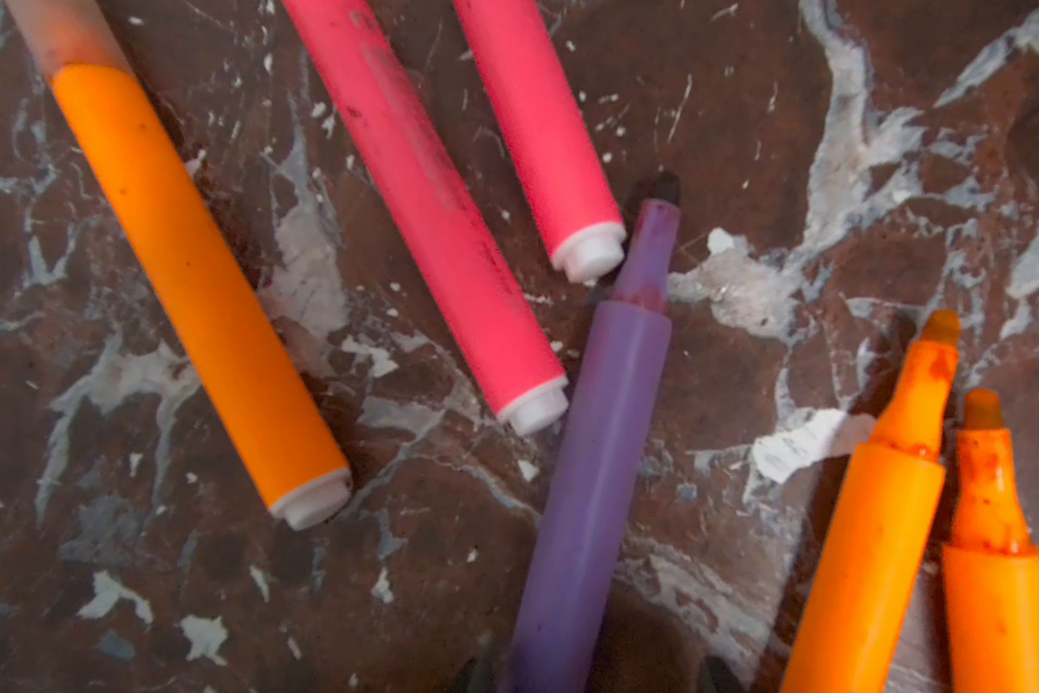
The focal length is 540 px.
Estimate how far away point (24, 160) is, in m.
0.125
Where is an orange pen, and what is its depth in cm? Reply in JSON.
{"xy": [891, 491], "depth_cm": 9.5}
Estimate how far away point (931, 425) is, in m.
0.096
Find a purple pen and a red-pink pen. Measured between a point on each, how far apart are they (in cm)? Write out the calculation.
Purple pen: at (606, 417), depth: about 9.8 cm
Red-pink pen: at (472, 284), depth: about 10.2 cm
Difference in the image plane: about 3.4 cm
Depth difference = 10.2 - 9.8 = 0.4 cm
Total distance = sqrt(difference in the image plane^2 + depth difference^2) = sqrt(3.4^2 + 0.4^2) = 3.4 cm
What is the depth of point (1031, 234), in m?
0.107
